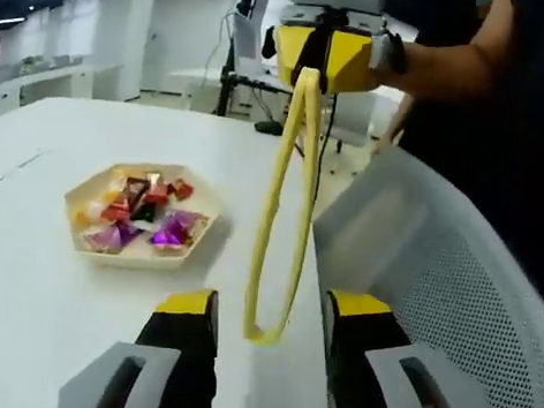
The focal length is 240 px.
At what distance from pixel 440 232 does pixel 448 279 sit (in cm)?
5.0

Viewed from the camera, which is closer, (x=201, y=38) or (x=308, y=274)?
(x=308, y=274)

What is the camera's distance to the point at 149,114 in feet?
2.208

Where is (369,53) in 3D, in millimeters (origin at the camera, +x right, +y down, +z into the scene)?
(58, -87, 115)

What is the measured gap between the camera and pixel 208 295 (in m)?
0.100

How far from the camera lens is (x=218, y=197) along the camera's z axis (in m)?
0.316

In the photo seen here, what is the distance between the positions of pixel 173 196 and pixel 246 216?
0.366 ft

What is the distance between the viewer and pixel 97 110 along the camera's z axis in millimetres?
639

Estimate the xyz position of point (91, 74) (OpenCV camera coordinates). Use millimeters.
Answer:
(-2312, -1606, 2135)

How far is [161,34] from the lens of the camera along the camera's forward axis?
350.0 cm

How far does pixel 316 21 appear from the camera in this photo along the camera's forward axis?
0.458 ft

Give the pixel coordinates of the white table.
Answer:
(9, 284)

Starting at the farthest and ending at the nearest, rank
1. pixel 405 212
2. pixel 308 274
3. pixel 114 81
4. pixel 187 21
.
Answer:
pixel 187 21, pixel 114 81, pixel 308 274, pixel 405 212

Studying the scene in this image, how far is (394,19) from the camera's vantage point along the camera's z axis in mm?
3221

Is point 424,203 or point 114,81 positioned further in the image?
point 114,81

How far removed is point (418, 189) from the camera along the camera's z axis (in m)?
0.241

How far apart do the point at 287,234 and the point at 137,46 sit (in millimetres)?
4609

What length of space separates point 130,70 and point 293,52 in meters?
4.580
